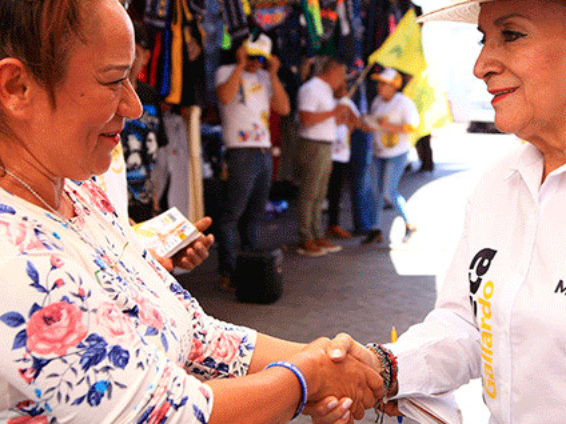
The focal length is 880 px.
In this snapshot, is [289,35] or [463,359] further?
[289,35]

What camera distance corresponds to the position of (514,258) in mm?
2059

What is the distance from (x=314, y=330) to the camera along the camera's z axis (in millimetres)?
7002

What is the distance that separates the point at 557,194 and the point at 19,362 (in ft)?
4.15

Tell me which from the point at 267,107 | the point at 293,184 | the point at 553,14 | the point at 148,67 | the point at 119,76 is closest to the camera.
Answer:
the point at 119,76

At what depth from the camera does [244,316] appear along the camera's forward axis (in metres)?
7.46

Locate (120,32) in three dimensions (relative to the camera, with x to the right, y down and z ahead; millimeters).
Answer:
(-305, -339, 1678)

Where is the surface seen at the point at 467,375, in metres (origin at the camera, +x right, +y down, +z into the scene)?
(0.50, 0.45, 2.36)

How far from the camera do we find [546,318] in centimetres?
191

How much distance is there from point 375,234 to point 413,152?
11.4 metres

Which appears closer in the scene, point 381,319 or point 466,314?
point 466,314

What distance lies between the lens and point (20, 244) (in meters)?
1.50

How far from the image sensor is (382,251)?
1063 cm

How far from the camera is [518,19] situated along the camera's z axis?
209 cm

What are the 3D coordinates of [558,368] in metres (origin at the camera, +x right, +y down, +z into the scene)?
(0.61, 0.35, 1.90)

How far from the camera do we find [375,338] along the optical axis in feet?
22.1

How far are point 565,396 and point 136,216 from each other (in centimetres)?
397

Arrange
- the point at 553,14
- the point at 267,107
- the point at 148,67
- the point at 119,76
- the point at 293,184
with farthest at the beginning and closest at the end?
1. the point at 293,184
2. the point at 267,107
3. the point at 148,67
4. the point at 553,14
5. the point at 119,76

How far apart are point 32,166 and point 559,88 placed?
122cm

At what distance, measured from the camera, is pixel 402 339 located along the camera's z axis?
2353mm

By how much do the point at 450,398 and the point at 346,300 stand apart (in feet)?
18.4

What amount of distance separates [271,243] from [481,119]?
22435mm

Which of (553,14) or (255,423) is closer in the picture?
(255,423)
